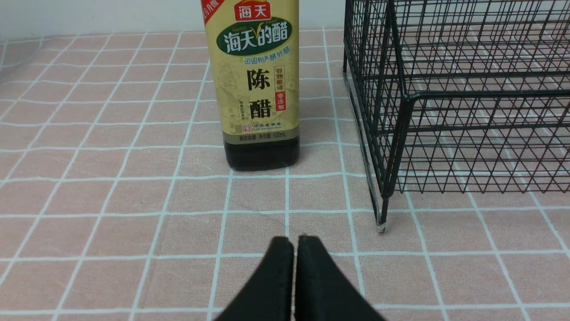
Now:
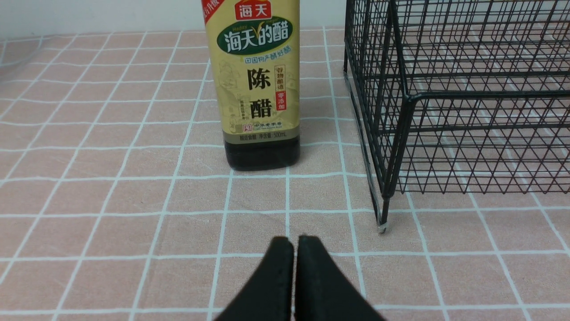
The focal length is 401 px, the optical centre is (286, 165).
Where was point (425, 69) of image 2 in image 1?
[424, 69]
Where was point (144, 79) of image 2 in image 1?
[144, 80]
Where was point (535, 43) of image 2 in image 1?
[534, 43]
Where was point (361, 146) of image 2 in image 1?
[360, 147]
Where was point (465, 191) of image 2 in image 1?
[464, 190]
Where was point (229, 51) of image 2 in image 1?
[228, 51]
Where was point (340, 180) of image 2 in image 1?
[340, 180]
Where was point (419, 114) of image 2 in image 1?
[418, 114]
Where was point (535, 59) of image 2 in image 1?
[534, 59]
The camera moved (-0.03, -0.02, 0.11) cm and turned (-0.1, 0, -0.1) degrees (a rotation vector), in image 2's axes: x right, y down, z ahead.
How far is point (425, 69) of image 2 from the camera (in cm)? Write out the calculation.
Match in image 1: (424, 69)
Lens distortion: small
With the camera's turn undone = (424, 69) rotated by (0.1, 0, 0.1) degrees = (424, 69)
Parallax in x = 424 - 425 = -1 px, too small to triangulate
Estimated depth ~ 47.6 cm
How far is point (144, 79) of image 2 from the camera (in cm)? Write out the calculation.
Match in image 1: (144, 80)
Lens distortion: small
With the camera's turn undone = (144, 80) rotated by (0.1, 0, 0.1) degrees = (144, 79)
Parallax in x = 144 - 144 = 0 px, too small to triangulate
Estimated depth ~ 47.5 cm
